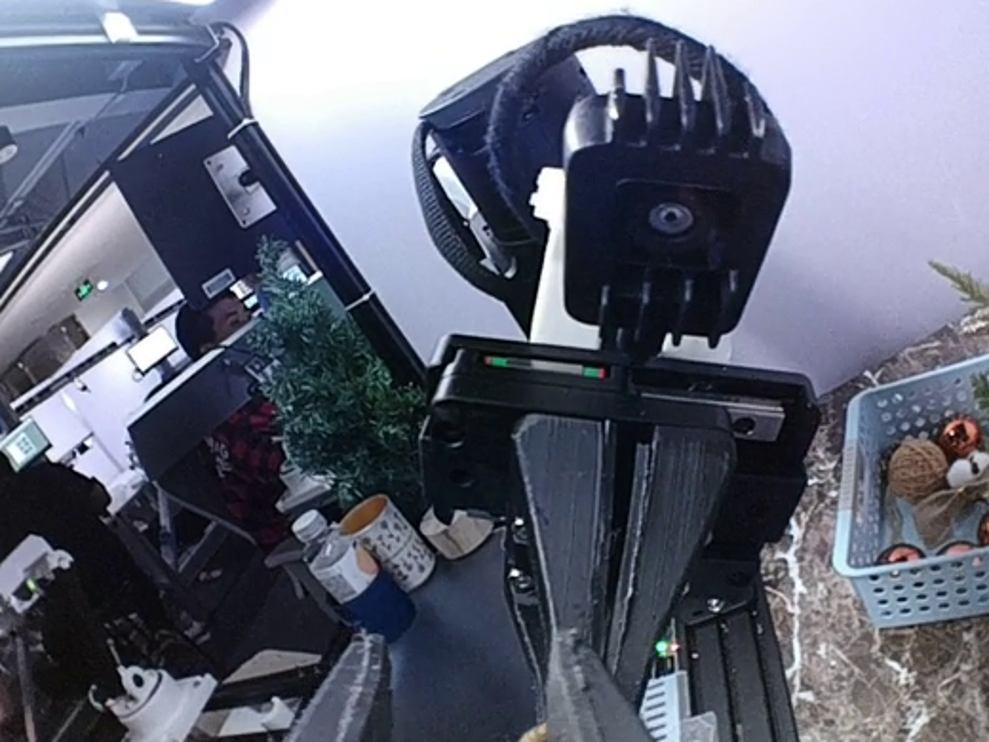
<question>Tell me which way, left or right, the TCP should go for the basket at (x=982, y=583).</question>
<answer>right</answer>
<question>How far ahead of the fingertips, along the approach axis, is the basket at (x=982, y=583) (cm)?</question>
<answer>15.5</answer>
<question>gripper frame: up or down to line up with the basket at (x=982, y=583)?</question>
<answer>down</answer>
